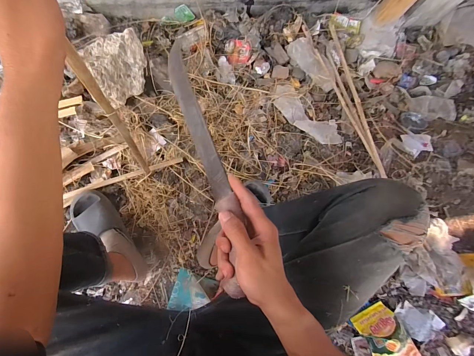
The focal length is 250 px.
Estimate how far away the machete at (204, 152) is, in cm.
37.3
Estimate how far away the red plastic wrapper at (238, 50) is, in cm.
97.0
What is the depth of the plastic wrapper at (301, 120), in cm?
94.7
